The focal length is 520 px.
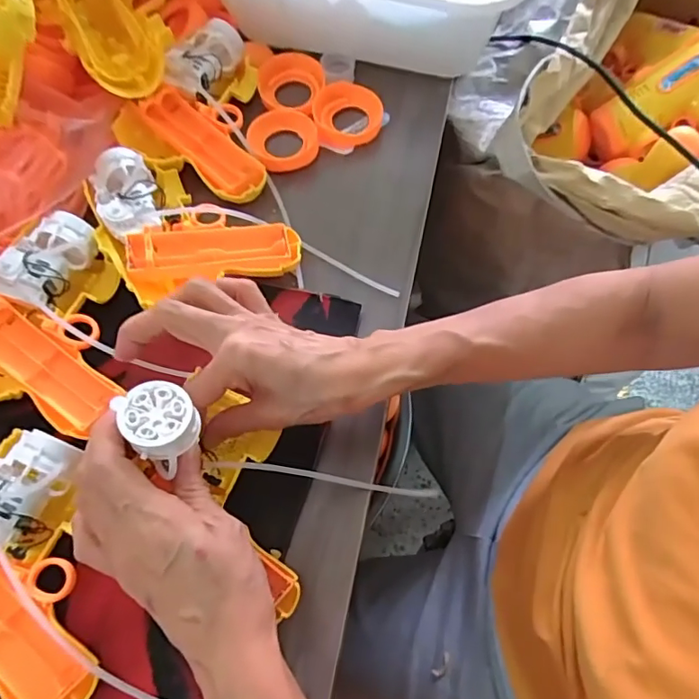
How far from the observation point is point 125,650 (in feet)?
0.96

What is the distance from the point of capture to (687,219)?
1.431 feet

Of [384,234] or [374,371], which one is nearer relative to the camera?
[374,371]

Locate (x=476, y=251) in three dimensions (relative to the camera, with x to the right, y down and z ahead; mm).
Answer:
(144, -105, 580)

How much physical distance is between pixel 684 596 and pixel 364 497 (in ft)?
0.60

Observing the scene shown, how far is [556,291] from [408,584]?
0.30 meters

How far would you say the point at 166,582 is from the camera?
24.5cm

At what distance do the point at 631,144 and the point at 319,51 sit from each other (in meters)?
0.35

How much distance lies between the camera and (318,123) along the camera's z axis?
18.11 inches

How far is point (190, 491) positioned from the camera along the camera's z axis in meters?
0.28

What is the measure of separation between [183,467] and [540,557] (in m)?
0.24

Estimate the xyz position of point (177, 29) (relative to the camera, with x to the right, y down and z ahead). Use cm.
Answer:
(-14.8, -27.8, 51.7)

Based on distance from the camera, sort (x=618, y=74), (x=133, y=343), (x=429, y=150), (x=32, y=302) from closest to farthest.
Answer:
(x=133, y=343) < (x=32, y=302) < (x=429, y=150) < (x=618, y=74)

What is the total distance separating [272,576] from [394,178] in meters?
0.34

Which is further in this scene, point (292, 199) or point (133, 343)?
point (292, 199)

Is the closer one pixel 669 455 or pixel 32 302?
pixel 669 455

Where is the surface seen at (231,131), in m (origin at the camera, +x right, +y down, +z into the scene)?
(-0.090, -0.169, 0.448)

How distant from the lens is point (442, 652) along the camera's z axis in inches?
15.60

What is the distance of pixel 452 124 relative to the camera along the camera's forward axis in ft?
1.76

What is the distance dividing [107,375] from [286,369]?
0.15 meters

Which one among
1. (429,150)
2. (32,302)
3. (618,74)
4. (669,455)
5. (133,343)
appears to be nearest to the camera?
(669,455)

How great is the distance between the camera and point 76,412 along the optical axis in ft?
1.15

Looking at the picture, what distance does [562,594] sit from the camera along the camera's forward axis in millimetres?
299
